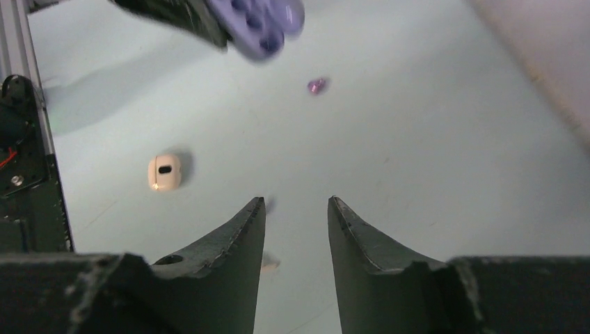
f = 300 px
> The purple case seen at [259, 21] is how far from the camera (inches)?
8 in
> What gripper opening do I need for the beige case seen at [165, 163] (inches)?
2 in
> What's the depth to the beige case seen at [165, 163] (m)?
0.42 m
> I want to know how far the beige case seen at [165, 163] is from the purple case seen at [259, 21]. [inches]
11 in
